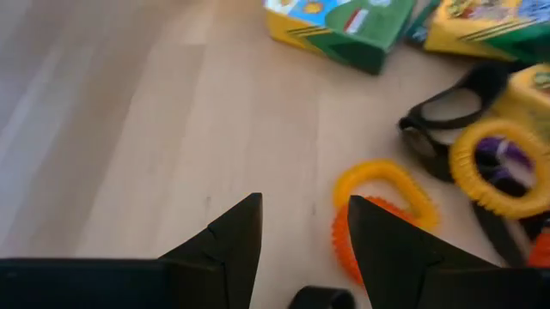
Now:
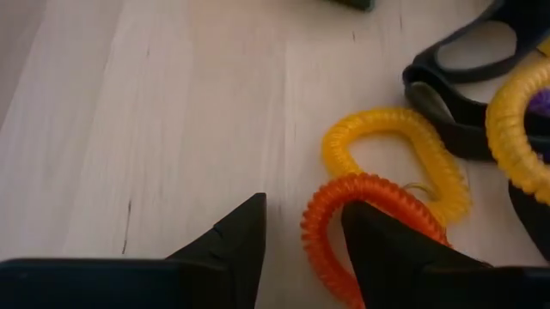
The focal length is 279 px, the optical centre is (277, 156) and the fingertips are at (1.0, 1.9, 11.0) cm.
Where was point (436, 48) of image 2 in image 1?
[422, 105]
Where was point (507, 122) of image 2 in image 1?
[463, 155]
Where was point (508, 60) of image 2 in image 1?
[471, 116]
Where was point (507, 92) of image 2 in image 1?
[463, 136]
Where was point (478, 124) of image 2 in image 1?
[446, 159]
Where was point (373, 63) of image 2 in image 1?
[379, 113]
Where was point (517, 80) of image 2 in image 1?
[471, 129]
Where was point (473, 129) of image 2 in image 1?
[443, 160]
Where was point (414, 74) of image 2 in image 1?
[405, 123]
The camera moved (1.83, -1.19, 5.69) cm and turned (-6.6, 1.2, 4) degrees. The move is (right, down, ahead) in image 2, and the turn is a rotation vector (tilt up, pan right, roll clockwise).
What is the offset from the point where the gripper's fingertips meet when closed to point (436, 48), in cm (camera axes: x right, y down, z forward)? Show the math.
In image 1: (422, 105)
Lens distortion: small
With the camera's turn undone = (422, 105) rotated by (6.6, -1.2, -4) degrees = (414, 62)
Disparity in x = 414 − 436 = -22 px
Pixels from centre = 414 − 277 = 137 px
Depth = (focal length × move right − pixels from centre × move ahead) / disparity = (279 × 1.83 − 137 × 5.69) / (-22) = (510.57 − 779.53) / (-22) = -268.96 / (-22) = 12.2 cm
Right of the camera ≈ 7.1 cm
Down from the camera ≈ -4.8 cm
From the fingertips = (right, down, depth) − fingertips = (7.1, -4.8, 12.2) − (1.0, 1.9, 11.0) = (6.1, -6.7, 1.2) cm
If I closed now, would that point be between the fingertips? no
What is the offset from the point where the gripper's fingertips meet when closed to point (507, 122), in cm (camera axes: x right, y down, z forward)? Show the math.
In image 1: (463, 155)
Lens distortion: small
With the camera's turn undone = (463, 155) rotated by (6.6, -1.2, -4) degrees = (455, 110)
Disparity in x = 455 − 507 = -52 px
Pixels from centre = 455 − 277 = 178 px
Depth = (focal length × move right − pixels from centre × move ahead) / disparity = (279 × 1.83 − 178 × 5.69) / (-52) = (510.57 − 1012.82) / (-52) = -502.25 / (-52) = 9.7 cm
Right of the camera = (x − centre x) × depth / focal length = (507 − 277) × 9.7 / 279 = 8.0 cm
Down from the camera = (y − centre y) × depth / focal length = (122 − 156) × 9.7 / 279 = -1.2 cm
From the fingertips = (right, down, depth) − fingertips = (8.0, -1.2, 9.7) − (1.0, 1.9, 11.0) = (7.0, -3.1, -1.3) cm
If I closed now, would that point be between the fingertips? no
